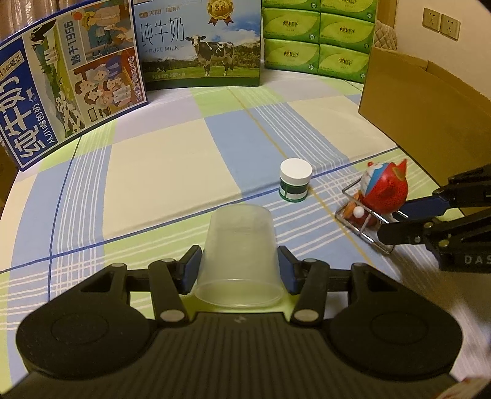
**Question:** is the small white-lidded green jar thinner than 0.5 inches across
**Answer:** No.

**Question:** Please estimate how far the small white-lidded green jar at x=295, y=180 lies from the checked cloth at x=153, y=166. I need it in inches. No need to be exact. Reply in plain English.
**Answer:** It's about 7 inches.

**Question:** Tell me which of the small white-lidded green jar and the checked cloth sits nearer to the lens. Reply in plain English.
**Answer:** The small white-lidded green jar sits closer.

